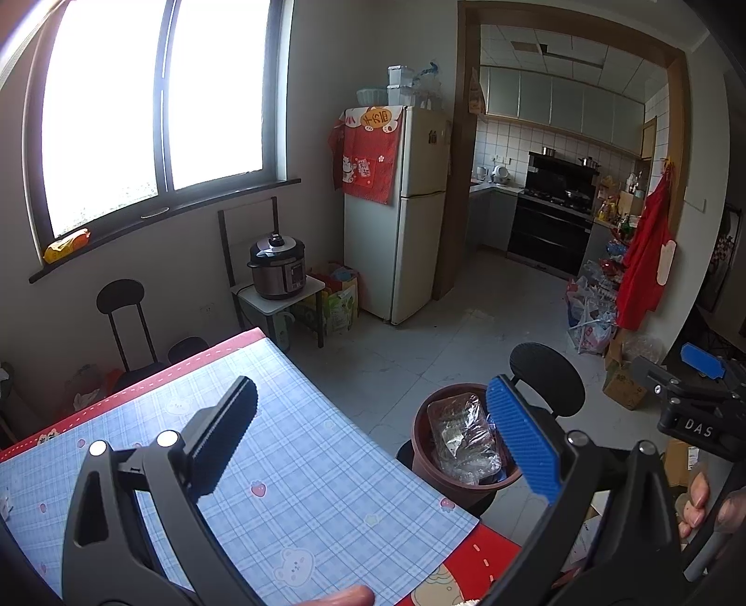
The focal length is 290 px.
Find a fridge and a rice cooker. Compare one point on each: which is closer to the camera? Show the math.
Fridge: pixel (392, 240), depth ≈ 164.6 cm
Rice cooker: pixel (278, 257), depth ≈ 124.4 cm
Comparison: 124.4 < 164.6
Answer: rice cooker
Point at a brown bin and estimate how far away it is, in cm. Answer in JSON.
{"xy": [465, 495], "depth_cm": 43.0}
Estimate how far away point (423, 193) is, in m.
1.577
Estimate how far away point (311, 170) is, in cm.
162.0
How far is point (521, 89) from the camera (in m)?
2.284
